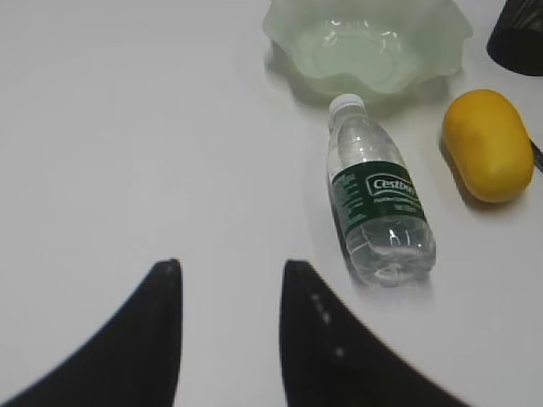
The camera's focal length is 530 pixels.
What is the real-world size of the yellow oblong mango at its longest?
10.0 cm.

